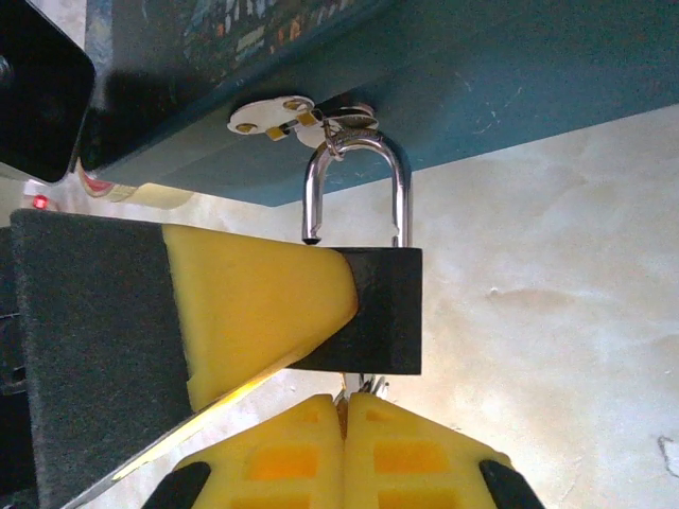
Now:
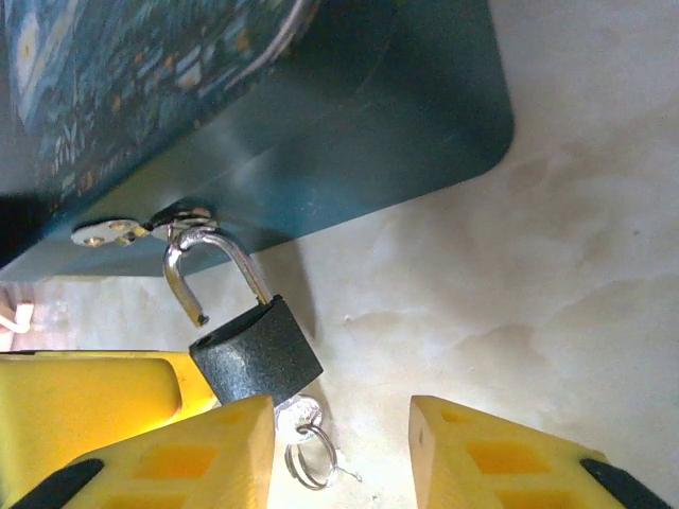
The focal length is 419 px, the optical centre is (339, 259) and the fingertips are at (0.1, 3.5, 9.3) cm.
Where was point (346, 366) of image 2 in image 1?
[483, 343]
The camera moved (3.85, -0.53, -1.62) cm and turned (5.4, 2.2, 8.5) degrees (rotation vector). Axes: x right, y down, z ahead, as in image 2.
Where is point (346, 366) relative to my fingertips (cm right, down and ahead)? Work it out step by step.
In image 1: (483, 343)
Lens distortion: small
Corrected for the turn = (483, 343) rotated by (-5.4, -2.2, -8.5) degrees = (482, 362)
Parallax in x = 482 - 346 = 136 px
Pixels from centre = 482 - 339 = 143 px
Depth = (focal length × move right - pixels from centre × move ahead) / parallax = (419 × 3.85 - 143 × (-1.62)) / 136 = (1613.15 - (-231.66)) / 136 = 1844.81 / 136 = 13.6 cm
Right of the camera = (x - centre x) × depth / focal length = (346 - 339) × 13.6 / 419 = 0.2 cm
Down from the camera = (y - centre y) × depth / focal length = (366 - 259) × 13.6 / 419 = 3.5 cm
From the fingertips = (right, down, depth) - fingertips = (0.2, 3.5, 13.6) - (0.1, 3.5, 9.3) = (0.1, 0.0, 4.3) cm
Is that point where the fingertips would close? no
